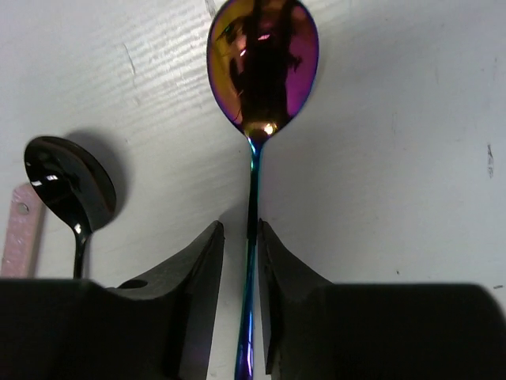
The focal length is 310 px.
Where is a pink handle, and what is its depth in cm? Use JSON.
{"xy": [16, 237], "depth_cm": 15.4}
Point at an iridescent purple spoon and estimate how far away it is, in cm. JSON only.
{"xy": [262, 67], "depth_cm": 11.2}
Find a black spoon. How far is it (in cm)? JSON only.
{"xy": [69, 186], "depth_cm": 12.4}
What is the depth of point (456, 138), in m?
0.127
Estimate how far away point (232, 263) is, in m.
0.157
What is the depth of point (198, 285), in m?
0.092
